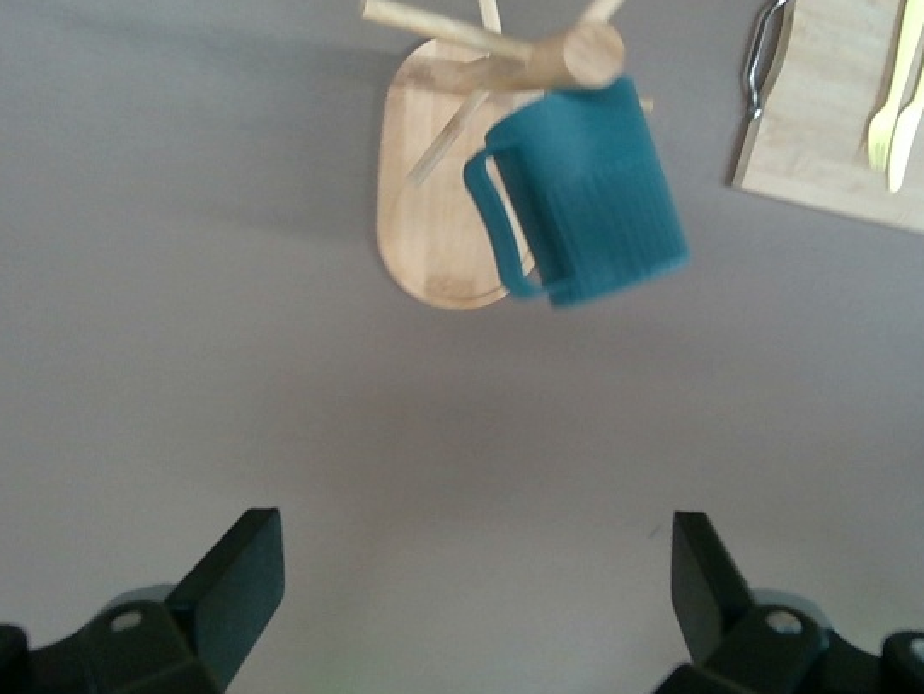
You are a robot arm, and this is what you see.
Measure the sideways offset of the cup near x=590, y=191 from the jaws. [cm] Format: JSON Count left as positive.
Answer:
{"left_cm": -4.3}
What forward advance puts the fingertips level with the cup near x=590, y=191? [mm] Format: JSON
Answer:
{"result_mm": 148}
